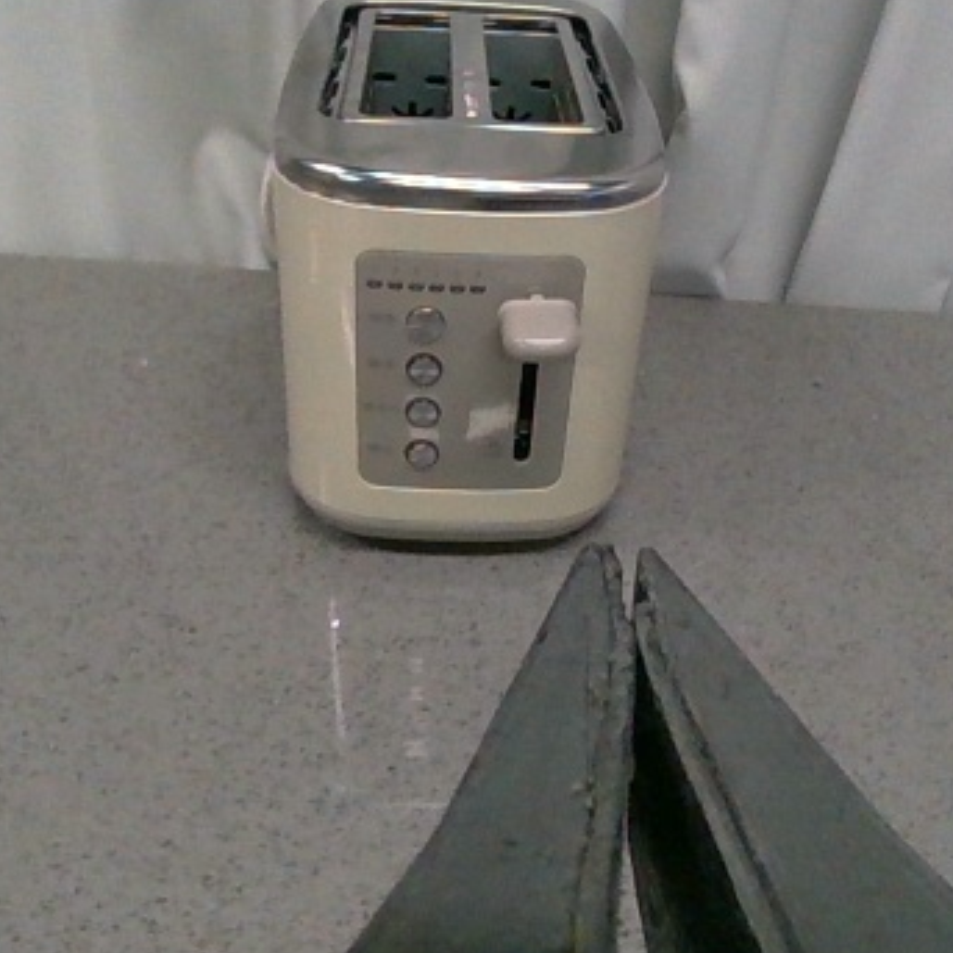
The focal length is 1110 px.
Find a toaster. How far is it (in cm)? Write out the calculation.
Location: (462, 198)
Edge pixels: (279, 263), (651, 263)
Size in the image = 651 - 279 = 372 px
Real size ≈ 14.1 cm
Distance from the camera = focal length * real size / size in the image = 1110 * 14.1 / 372 = 42.1 cm
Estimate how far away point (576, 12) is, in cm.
55.8
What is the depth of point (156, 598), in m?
0.461
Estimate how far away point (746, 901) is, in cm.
6.4
